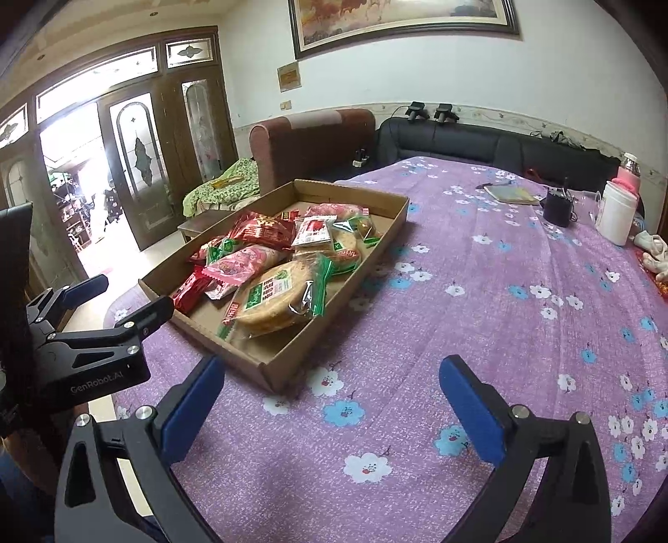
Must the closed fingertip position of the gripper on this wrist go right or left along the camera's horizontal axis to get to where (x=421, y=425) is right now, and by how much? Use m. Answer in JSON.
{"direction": "right", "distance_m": 0.054}

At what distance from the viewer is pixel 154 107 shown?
1863 millimetres

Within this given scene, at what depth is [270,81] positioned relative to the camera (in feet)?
6.799

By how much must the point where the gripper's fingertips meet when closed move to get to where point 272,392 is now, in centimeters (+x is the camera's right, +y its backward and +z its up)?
(-4.1, -2.9, -3.8)

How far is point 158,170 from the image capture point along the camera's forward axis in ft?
7.441

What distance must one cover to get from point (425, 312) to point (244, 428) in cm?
17.0

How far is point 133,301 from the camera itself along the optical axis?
0.255 meters

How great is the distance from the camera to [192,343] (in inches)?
7.83

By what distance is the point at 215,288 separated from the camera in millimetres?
247

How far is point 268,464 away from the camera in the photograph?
120 mm

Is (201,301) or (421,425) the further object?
(201,301)

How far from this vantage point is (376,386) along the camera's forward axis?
0.526ft

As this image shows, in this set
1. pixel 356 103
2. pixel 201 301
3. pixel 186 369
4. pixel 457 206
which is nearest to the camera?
pixel 186 369

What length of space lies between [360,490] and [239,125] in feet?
11.937

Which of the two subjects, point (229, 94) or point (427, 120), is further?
point (229, 94)

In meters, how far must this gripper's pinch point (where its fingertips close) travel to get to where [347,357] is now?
0.059

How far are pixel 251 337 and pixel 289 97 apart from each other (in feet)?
8.840

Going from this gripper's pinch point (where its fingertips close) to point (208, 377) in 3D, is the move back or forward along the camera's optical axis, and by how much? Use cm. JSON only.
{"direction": "back", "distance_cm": 3.9}

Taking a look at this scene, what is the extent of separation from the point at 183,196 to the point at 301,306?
128.14 inches

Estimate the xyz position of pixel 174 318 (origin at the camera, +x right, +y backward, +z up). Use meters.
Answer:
(-0.138, -0.192, -0.033)

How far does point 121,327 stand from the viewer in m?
0.110

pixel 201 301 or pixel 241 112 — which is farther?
pixel 241 112

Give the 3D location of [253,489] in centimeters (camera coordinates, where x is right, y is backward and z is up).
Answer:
(-4.5, -10.6, -12.0)

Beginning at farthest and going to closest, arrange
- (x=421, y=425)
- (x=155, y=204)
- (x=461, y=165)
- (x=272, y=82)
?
(x=155, y=204) > (x=272, y=82) > (x=461, y=165) > (x=421, y=425)

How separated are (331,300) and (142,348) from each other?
0.428 ft

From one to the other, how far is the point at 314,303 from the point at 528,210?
455 mm

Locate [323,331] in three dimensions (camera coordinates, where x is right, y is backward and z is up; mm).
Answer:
(-7, -192, -38)
